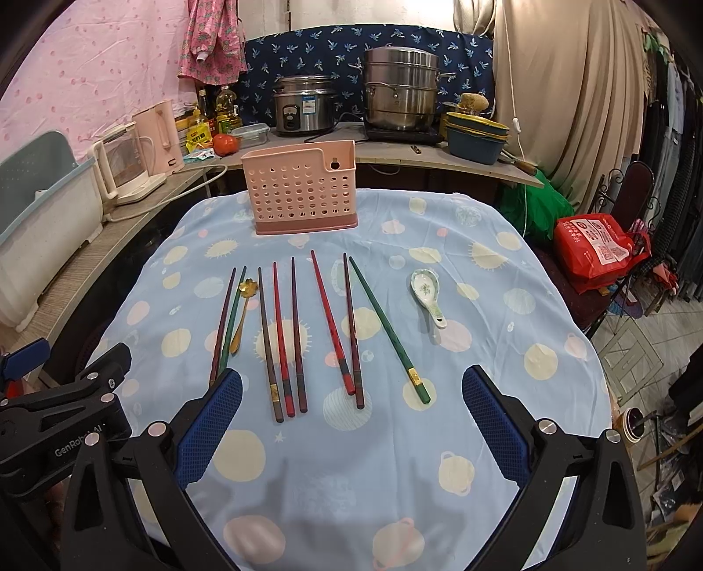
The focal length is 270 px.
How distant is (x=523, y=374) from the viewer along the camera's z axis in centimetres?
25.3

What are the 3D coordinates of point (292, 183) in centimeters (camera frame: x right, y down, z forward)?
(-9.9, -18.1, 40.8)

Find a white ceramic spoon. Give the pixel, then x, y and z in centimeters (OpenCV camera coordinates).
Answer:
(428, 294), at (9.8, -0.1, 34.7)

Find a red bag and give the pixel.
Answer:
[597,246]

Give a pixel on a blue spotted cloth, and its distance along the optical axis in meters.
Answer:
(483, 351), 0.280 meters

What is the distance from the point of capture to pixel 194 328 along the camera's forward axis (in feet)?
1.027

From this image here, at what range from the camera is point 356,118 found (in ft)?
3.757

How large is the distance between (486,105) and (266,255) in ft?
3.328

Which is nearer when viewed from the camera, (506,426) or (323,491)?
(506,426)

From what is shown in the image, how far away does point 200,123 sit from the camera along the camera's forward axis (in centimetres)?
78.1

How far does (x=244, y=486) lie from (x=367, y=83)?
108.8cm

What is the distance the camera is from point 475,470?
0.617 feet

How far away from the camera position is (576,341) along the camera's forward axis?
26.0 centimetres

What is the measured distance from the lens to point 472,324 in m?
0.307

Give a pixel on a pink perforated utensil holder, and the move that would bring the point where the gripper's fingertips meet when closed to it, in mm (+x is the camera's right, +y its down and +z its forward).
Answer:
[303,189], offset (-83, -210, 288)

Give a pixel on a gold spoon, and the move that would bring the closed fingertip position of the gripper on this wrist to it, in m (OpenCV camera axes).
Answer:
[241, 314], offset (-0.145, -0.012, 0.202)

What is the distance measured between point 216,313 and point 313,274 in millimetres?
146

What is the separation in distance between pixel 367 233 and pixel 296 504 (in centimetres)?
40.2

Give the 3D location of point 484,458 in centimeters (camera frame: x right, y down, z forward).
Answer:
(11.9, 14.9, 19.5)

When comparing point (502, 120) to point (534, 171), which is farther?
point (502, 120)

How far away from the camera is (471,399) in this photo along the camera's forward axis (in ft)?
0.332

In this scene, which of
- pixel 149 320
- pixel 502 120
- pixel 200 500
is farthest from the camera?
pixel 502 120
